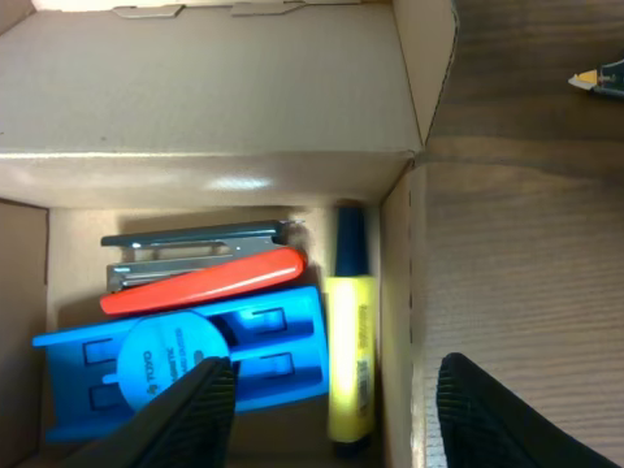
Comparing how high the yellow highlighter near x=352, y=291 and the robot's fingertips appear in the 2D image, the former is higher.
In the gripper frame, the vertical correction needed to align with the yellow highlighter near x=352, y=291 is 1.5 in down.
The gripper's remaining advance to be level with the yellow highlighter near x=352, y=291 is 3.9 in.
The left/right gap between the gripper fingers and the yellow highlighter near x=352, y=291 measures 0.4 in right.
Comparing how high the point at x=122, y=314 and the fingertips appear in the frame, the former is higher.
